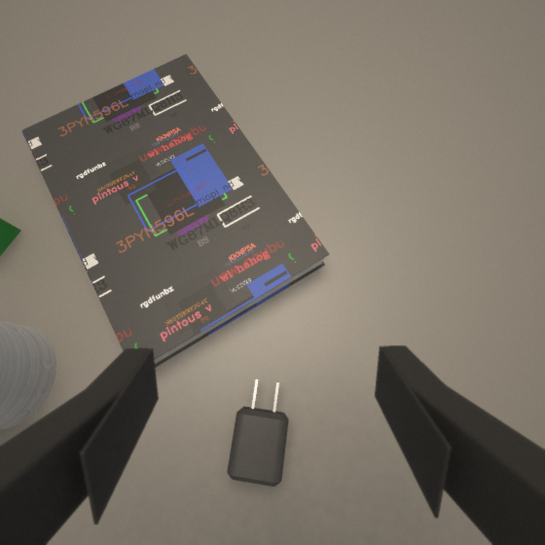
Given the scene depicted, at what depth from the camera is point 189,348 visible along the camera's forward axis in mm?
219

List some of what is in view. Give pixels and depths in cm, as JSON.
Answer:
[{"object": "book", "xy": [170, 208], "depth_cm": 22.6}, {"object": "charger", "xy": [258, 444], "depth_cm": 18.3}]

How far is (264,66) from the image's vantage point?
29.1 centimetres

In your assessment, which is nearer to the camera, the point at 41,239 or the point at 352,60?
the point at 41,239

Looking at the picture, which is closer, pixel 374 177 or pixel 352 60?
pixel 374 177

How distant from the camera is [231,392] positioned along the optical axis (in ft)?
0.691

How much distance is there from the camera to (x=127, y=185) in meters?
0.233

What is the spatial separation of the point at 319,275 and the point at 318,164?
0.298 feet

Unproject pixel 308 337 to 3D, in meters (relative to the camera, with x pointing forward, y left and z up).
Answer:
(0.220, -0.024, -0.043)

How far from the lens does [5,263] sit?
0.240 m

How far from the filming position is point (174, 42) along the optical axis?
302 mm

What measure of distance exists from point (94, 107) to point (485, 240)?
0.307 m

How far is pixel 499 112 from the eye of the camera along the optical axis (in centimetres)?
27.1

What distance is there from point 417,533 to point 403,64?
0.344 meters

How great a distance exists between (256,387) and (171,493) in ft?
0.258

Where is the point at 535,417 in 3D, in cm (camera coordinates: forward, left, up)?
(20.2, -16.1, -8.8)

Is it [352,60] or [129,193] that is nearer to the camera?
[129,193]

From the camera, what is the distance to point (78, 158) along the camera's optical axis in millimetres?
240
